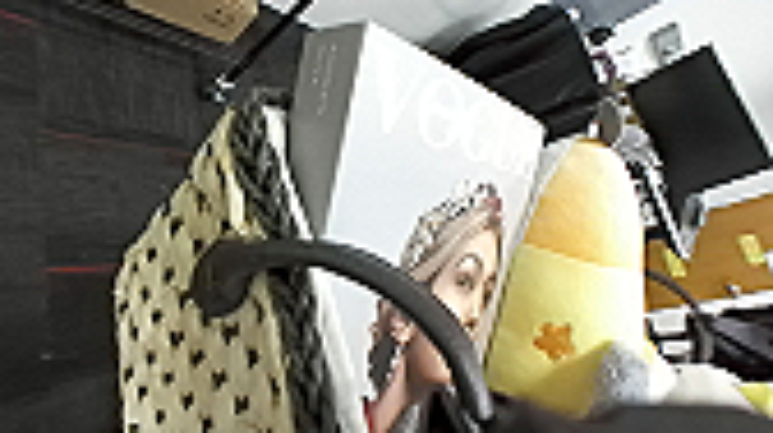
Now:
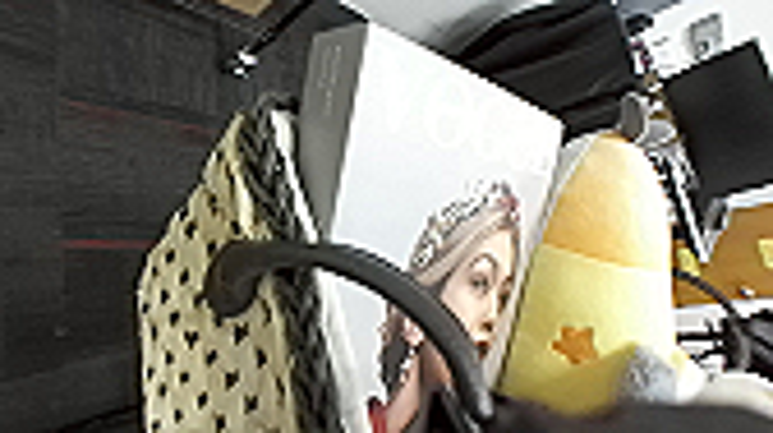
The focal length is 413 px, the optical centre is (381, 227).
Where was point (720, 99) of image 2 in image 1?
[683, 101]
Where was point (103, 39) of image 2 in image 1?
[83, 71]
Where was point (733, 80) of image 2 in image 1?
[694, 83]
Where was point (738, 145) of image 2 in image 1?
[704, 144]
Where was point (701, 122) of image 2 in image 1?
[667, 124]
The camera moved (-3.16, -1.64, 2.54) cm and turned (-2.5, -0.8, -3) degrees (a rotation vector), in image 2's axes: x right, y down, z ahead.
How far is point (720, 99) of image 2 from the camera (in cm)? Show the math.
Match in image 1: (683, 101)
Lens distortion: small
With the camera's turn undone = (683, 101) rotated by (2.5, 0.8, 3) degrees = (703, 96)
Shift in x = 703 − 720 = -17 px
Pixels from centre = 703 − 381 = 322 px
Depth = (focal length × move right − pixels from centre × move ahead) ÷ shift = (413 × (-3.16) − 322 × 2.54) ÷ (-17) = (-1305.08 − 817.88) ÷ (-17) = -2122.96 ÷ (-17) = 124.9 cm
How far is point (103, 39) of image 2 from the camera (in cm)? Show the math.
Match in image 1: (83, 71)
Lens distortion: small
With the camera's turn undone = (83, 71) rotated by (2.5, 0.8, 3) degrees = (95, 36)
Shift in x = 95 − 103 = -8 px, too small to triangulate
Depth by eye ≈ 79.0 cm
